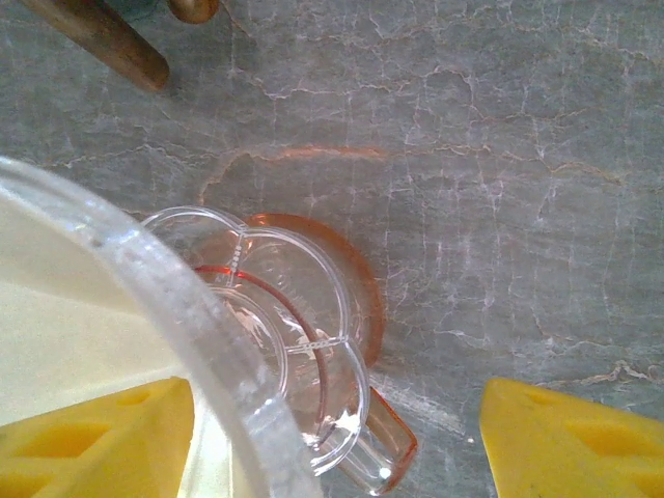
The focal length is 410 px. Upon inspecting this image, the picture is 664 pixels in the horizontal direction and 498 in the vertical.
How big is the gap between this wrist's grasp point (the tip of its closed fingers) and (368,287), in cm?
11.7

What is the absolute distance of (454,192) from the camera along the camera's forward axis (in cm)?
19.8

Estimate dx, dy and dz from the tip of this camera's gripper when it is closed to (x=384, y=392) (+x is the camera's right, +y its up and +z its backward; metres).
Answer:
(0.025, -0.042, -0.118)

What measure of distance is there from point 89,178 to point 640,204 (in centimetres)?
28.4

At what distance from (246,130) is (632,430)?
0.641 ft

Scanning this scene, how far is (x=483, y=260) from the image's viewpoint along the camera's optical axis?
19.9 centimetres

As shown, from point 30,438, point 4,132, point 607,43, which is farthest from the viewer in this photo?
point 4,132

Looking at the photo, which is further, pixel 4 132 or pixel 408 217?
pixel 4 132

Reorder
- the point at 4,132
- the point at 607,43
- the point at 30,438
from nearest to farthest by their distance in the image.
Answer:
the point at 30,438 < the point at 607,43 < the point at 4,132

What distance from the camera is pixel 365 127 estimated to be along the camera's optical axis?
0.662 feet

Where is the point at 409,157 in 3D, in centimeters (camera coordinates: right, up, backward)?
(3.6, 4.4, -20.0)

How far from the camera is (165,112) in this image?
0.217 metres

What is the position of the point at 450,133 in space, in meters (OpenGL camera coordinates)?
(0.056, 0.054, -0.196)

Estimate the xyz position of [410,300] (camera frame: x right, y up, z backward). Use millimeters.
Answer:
(38, -28, -206)

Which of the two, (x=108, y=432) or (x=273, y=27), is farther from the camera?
(x=273, y=27)

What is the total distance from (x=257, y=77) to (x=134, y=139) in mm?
77

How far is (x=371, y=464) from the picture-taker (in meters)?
0.143

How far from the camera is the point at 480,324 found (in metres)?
0.201

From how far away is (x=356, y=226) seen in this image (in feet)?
0.678

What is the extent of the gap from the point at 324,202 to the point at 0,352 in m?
0.147

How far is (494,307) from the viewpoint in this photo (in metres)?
0.200

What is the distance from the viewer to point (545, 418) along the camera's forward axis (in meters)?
0.070

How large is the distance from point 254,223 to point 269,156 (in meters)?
0.036

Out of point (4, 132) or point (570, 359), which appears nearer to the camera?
point (570, 359)

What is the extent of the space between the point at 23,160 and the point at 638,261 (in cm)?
33.0

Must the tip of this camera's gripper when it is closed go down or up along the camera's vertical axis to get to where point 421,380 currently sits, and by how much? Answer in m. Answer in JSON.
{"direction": "down", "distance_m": 0.034}

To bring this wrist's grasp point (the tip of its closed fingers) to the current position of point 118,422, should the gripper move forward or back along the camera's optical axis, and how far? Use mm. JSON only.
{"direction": "back", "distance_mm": 24}
